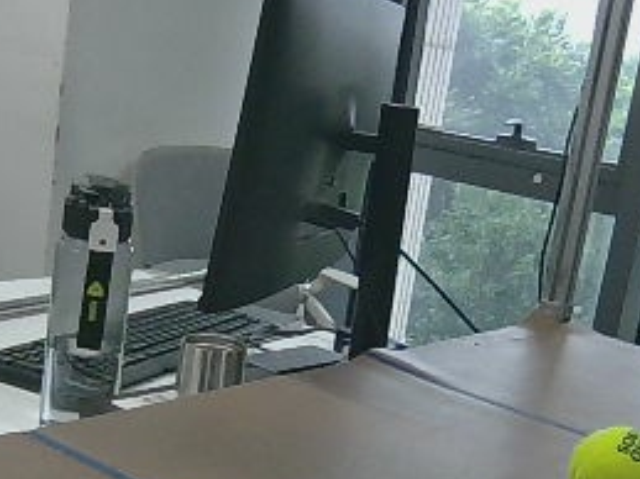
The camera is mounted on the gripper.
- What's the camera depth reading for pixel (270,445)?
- ~80.9 cm.
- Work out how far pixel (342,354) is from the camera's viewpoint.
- ~145.1 cm.
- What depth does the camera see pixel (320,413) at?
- ~90.5 cm.
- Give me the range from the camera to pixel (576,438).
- ~94.1 cm.
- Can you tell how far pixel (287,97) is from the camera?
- ~108.2 cm.
